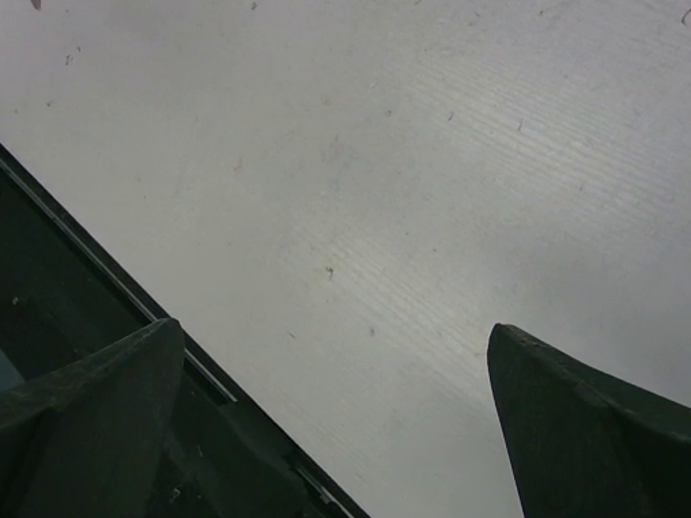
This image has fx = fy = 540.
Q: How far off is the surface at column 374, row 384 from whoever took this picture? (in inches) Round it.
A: About 13 inches
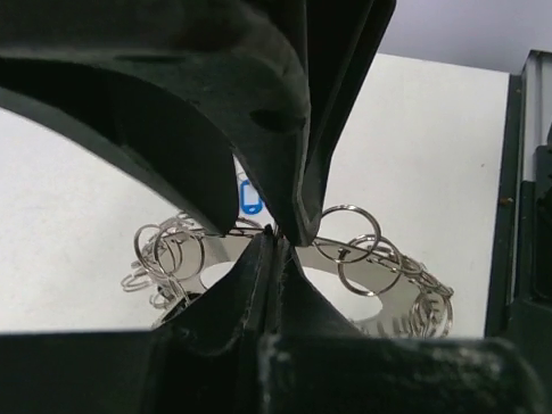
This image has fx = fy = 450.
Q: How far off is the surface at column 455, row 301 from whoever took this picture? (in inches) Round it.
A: About 15 inches
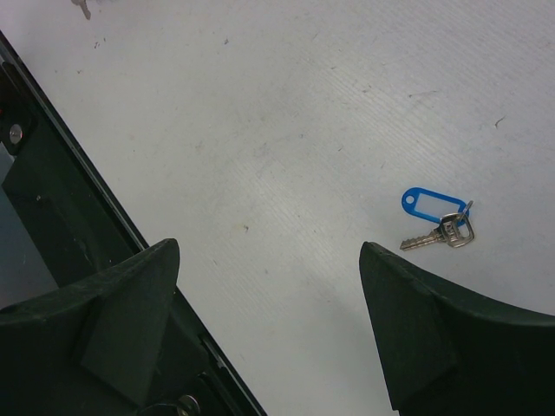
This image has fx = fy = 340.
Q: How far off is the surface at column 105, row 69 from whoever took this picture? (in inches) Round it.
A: About 17 inches
